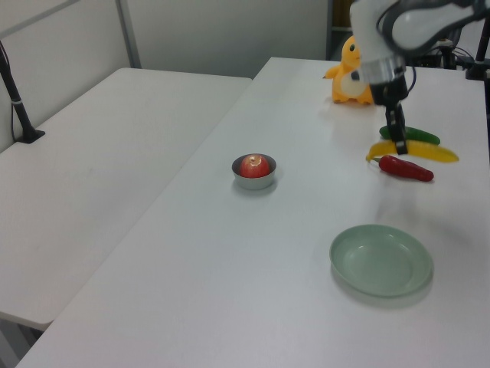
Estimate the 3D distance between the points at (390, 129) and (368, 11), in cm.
24.7
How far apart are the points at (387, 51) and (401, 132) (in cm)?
17.3
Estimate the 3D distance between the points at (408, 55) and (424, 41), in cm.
4.2
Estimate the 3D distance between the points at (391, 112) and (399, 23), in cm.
22.4
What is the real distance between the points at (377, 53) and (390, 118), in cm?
14.3
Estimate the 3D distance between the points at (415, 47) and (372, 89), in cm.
17.6
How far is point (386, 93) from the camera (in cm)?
99.1
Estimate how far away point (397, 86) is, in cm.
98.4
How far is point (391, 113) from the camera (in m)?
1.007
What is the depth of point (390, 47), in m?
0.880
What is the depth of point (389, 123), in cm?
99.3
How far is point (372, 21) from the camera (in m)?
0.928
